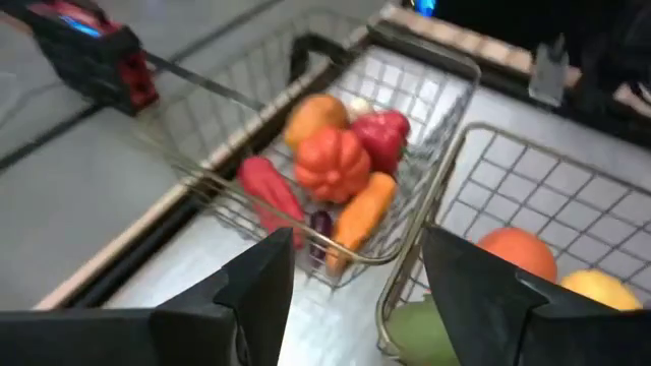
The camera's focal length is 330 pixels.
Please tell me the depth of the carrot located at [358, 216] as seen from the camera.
The estimated depth of the carrot located at [358, 216] from the camera is 0.328 m.
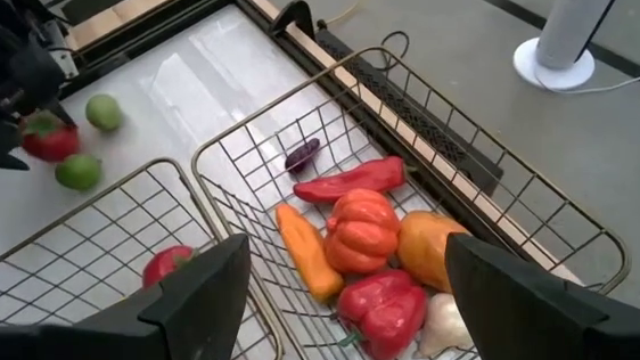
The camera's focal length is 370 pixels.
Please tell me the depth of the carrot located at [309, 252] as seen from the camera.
The estimated depth of the carrot located at [309, 252] from the camera is 0.377 m.
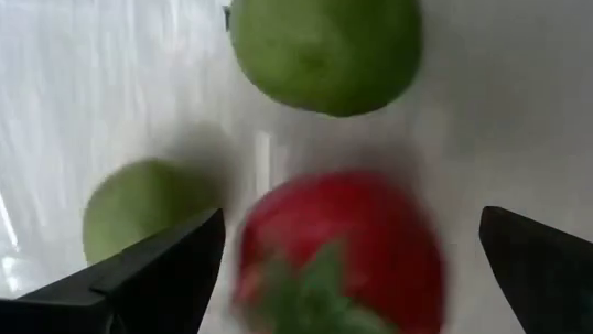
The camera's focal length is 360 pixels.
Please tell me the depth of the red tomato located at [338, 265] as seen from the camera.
The estimated depth of the red tomato located at [338, 265] from the camera is 0.095 m.
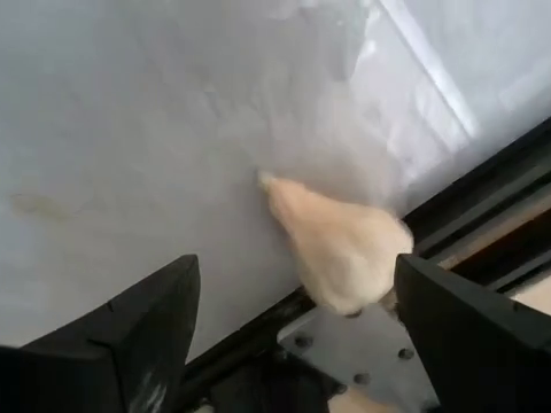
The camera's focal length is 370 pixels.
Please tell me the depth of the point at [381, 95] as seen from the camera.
The estimated depth of the point at [381, 95] from the camera is 0.150 m.
